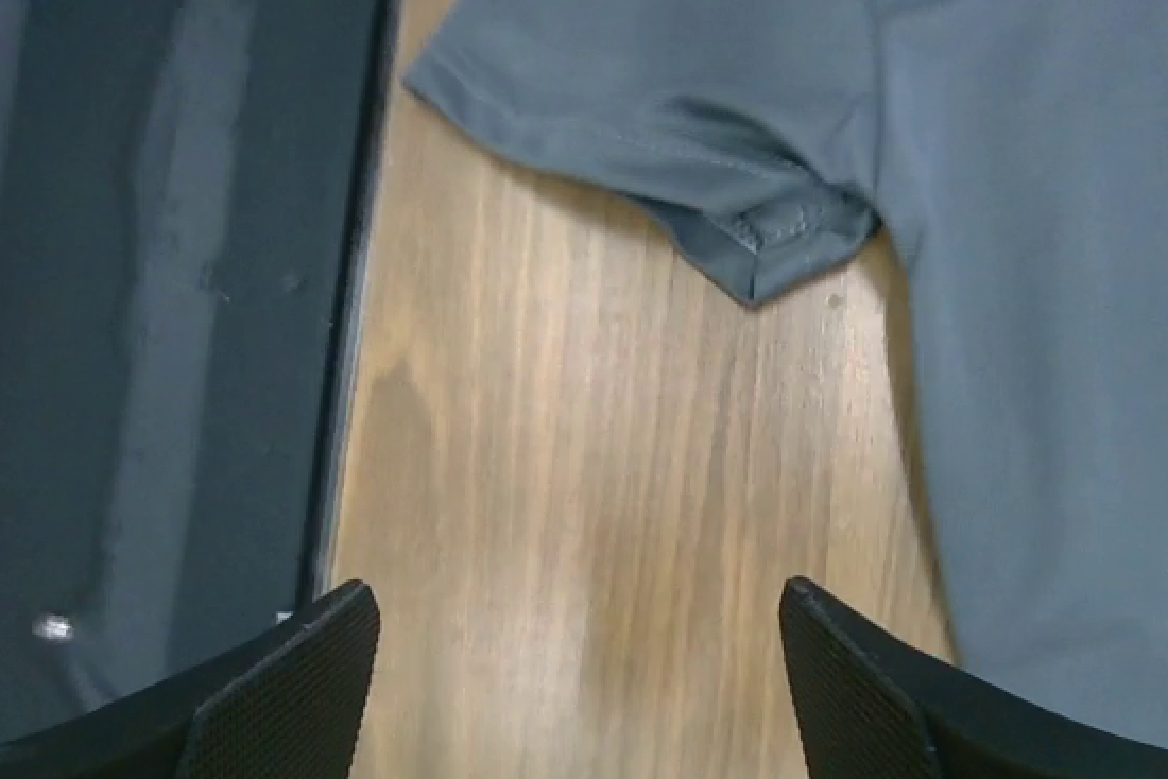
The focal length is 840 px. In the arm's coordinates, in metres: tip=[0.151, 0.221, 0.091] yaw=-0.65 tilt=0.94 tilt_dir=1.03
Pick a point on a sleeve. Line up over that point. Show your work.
Sleeve: pixel (708, 96)
Going straight down, the gripper lands at: (634, 576)
Offset right in the picture ≈ 0.024 m
Offset up in the picture ≈ 0.132 m
Picture right, in the arm's axes = (cos(yaw), sin(yaw)) = (cos(-0.65), sin(-0.65)) = (0.796, -0.605)
Picture up, in the arm's axes = (-sin(yaw), cos(yaw)) = (0.605, 0.796)
Move = offset right * picture right + offset up * picture up = 0.024 * (0.796, -0.605) + 0.132 * (0.605, 0.796) = (0.099, 0.091) m
Goal = tip + move = (0.151, 0.221) + (0.099, 0.091) = (0.250, 0.312) m
Length of the move = sqrt(0.099^2 + 0.091^2) = 0.134 m
Lined up before the move (within 0.02 m)? 0.134 >= 0.02, so no
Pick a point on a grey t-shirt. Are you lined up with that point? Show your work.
Grey t-shirt: pixel (1060, 143)
Going straight down, the gripper lands at: (634, 576)
Offset right in the picture ≈ 0.117 m
Offset up in the picture ≈ 0.114 m
Picture right, in the arm's axes = (cos(yaw), sin(yaw)) = (cos(-0.65), sin(-0.65)) = (0.796, -0.605)
Picture up, in the arm's axes = (-sin(yaw), cos(yaw)) = (0.605, 0.796)
Move = offset right * picture right + offset up * picture up = 0.117 * (0.796, -0.605) + 0.114 * (0.605, 0.796) = (0.162, 0.020) m
Goal = tip + move = (0.151, 0.221) + (0.162, 0.020) = (0.313, 0.241) m
Length of the move = sqrt(0.162^2 + 0.020^2) = 0.163 m
Lined up (within 0.02 m)? 0.163 >= 0.02, so no
